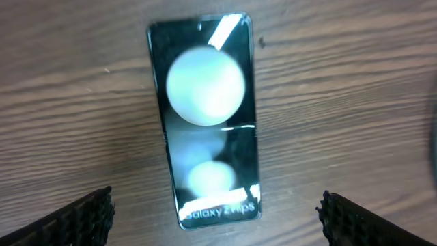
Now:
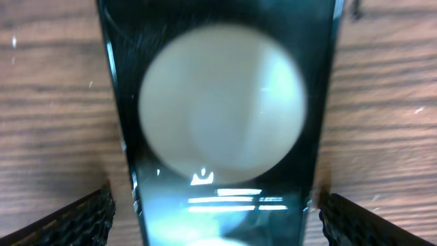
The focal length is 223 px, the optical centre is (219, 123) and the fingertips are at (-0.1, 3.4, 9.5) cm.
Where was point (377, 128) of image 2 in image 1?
[285, 97]
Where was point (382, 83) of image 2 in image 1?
[281, 74]
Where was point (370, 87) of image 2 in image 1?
[275, 76]
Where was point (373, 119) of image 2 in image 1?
[282, 92]
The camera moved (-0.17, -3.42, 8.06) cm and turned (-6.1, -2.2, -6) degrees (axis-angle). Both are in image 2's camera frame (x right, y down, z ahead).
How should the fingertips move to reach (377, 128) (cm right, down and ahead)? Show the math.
Same point in image 1: (285, 97)
Lens distortion: small
Without the rotation = (285, 97) rotated by (6.1, 2.2, 6) degrees = (299, 80)
Shift in x = 299 - 377 = -78 px
Pixels from centre = 299 - 219 = 80 px
Depth = (focal length × move right - pixels from centre × move ahead) / shift = (223 × (-0.17) - 80 × 8.06) / (-78) = (-37.91 - 644.8) / (-78) = -682.71 / (-78) = 8.8 cm
Right of the camera = (x - centre x) × depth / focal length = (377 - 219) × 8.8 / 223 = 6.2 cm
Down from the camera = (y - centre y) × depth / focal length = (128 - 123) × 8.8 / 223 = 0.2 cm
From the fingertips = (right, down, depth) - fingertips = (6.2, 0.2, 8.8) - (-0.1, 3.4, 9.5) = (6.3, -3.2, -0.7) cm
Would closing now pinch that exact spot? no
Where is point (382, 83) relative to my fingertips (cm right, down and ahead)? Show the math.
Same point in image 1: (281, 74)
Lens distortion: small
Without the rotation = (281, 74) rotated by (6.1, 2.2, 6) degrees = (299, 55)
Shift in x = 299 - 382 = -83 px
Pixels from centre = 299 - 219 = 80 px
Depth = (focal length × move right - pixels from centre × move ahead) / shift = (223 × (-0.17) - 80 × 8.06) / (-83) = (-37.91 - 644.8) / (-83) = -682.71 / (-83) = 8.2 cm
Right of the camera = (x - centre x) × depth / focal length = (382 - 219) × 8.2 / 223 = 6.0 cm
Down from the camera = (y - centre y) × depth / focal length = (83 - 123) × 8.2 / 223 = -1.5 cm
From the fingertips = (right, down, depth) - fingertips = (6.0, -1.5, 8.2) - (-0.1, 3.4, 9.5) = (6.1, -4.9, -1.3) cm
Would closing now pinch that exact spot? no
